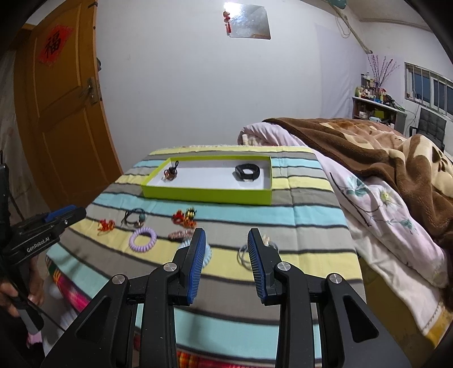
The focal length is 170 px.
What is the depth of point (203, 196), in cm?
33.0
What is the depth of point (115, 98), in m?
1.07
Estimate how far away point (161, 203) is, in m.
0.35
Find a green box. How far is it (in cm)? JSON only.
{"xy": [262, 196], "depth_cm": 30.3}
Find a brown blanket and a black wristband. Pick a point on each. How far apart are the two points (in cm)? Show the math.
Brown blanket: pixel (368, 148), depth ≈ 54.9 cm
Black wristband: pixel (239, 169), depth ≈ 39.3 cm
Offset in the image plane ≈ 60.4 cm
Depth offset = 54.9 - 39.3 = 15.6 cm
Straight-line distance = √(offset in the image plane² + depth offset²) = √(60.4² + 15.6²) = 62.4 cm
